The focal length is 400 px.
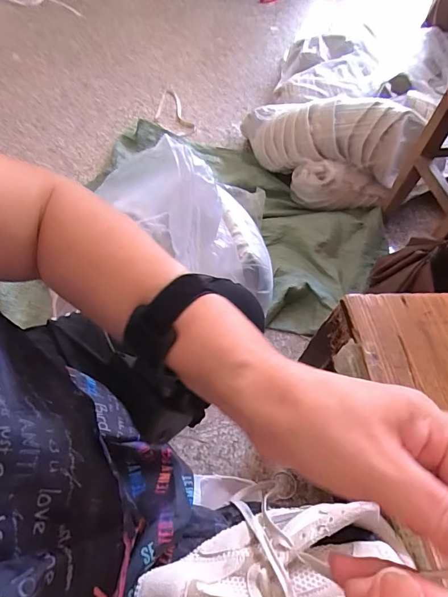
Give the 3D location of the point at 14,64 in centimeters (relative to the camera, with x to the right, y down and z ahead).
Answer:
(-67.5, -75.4, 127.7)

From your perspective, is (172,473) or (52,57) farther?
(52,57)

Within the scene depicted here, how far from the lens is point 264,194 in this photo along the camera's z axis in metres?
1.045

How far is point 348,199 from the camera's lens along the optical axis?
1.053 meters

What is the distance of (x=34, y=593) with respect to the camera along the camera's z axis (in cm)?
18.9

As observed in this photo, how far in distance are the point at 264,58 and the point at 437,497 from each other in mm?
1616

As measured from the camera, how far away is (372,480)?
16.9 cm

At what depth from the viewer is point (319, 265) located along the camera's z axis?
1.007m

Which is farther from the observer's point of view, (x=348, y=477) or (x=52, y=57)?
(x=52, y=57)

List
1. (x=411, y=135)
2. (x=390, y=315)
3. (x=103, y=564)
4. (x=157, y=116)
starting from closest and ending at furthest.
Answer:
1. (x=103, y=564)
2. (x=390, y=315)
3. (x=411, y=135)
4. (x=157, y=116)

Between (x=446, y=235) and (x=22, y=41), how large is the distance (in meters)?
1.420

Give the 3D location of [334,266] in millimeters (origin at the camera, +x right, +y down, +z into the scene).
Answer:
(279, -80, 1003)

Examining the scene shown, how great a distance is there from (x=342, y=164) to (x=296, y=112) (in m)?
0.189

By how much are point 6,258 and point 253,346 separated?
0.600ft

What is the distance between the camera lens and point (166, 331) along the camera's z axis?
0.234m

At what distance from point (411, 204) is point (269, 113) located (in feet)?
1.623

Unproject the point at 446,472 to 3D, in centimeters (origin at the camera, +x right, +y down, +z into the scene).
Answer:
(10.2, 8.0, 18.2)

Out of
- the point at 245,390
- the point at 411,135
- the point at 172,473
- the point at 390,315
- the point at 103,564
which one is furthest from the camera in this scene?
the point at 411,135

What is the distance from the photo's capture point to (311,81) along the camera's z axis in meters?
1.243

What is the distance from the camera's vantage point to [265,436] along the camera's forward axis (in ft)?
0.676

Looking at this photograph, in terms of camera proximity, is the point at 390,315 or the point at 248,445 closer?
the point at 390,315

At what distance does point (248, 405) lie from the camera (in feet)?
0.669

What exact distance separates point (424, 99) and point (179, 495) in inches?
49.31
